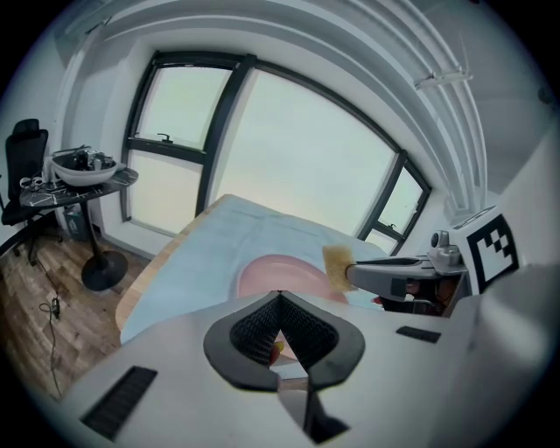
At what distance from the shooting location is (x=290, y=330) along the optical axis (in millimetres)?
86

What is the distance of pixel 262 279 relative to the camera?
275mm

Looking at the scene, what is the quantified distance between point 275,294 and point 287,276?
0.238 meters

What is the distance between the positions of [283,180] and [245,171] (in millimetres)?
317

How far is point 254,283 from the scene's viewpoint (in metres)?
0.254

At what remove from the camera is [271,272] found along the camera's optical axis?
1.001 ft

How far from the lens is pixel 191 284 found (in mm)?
201

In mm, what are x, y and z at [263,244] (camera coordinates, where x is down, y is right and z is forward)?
(62, -51, 418)

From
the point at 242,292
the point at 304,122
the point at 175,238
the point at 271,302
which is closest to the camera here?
the point at 271,302

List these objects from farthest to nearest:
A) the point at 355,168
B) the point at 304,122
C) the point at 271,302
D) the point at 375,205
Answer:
1. the point at 375,205
2. the point at 355,168
3. the point at 304,122
4. the point at 271,302

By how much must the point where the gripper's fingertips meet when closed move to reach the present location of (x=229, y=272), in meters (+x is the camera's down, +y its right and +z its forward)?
(0.048, -0.116, 0.155)

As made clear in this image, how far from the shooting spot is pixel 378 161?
1065 mm

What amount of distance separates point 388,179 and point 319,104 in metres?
1.010

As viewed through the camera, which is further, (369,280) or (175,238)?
(175,238)

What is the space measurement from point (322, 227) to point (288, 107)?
3.098 feet

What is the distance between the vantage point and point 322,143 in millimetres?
954

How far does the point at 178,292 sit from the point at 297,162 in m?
1.074

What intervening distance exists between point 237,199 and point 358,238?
51.84 inches

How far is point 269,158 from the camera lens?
37.75 inches

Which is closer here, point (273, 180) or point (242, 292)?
point (242, 292)

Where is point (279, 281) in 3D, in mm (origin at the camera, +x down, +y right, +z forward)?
(133, -1, 298)

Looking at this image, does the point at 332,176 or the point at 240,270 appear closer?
the point at 240,270

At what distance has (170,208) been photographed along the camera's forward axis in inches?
37.80

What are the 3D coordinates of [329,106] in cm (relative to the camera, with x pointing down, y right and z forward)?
(-97.5, 40.5, 82.4)

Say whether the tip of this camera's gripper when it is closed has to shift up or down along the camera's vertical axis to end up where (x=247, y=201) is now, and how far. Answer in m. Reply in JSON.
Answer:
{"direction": "up", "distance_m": 0.192}

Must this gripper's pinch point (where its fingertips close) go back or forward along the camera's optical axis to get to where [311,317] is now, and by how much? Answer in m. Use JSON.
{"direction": "back", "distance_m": 0.041}

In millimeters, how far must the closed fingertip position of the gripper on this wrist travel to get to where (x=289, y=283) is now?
213
